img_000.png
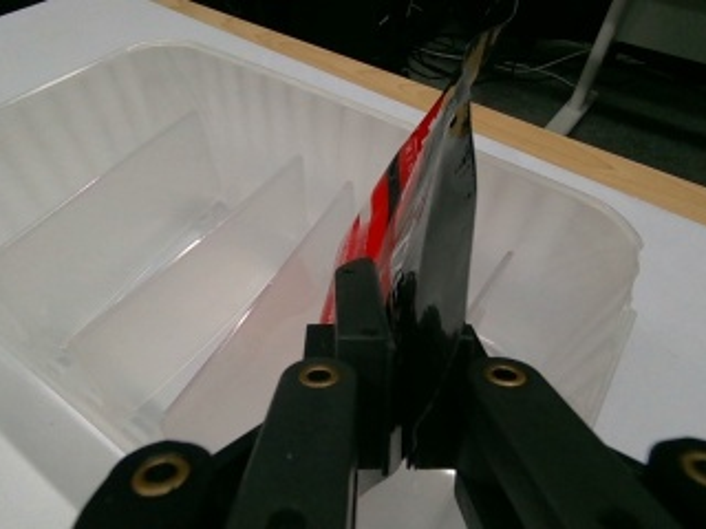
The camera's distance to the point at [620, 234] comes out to 156 mm.
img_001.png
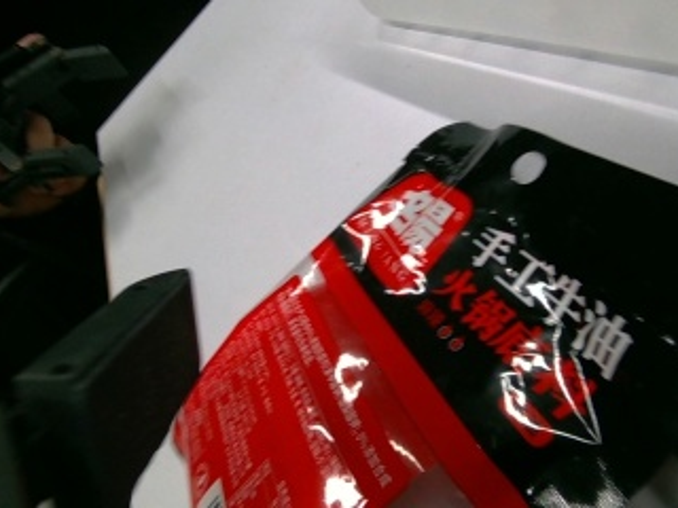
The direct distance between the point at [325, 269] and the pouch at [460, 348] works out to 48 mm.
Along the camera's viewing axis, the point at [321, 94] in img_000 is 202 mm out.
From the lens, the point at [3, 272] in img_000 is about 179 mm away.
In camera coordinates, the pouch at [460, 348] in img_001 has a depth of 101 mm.
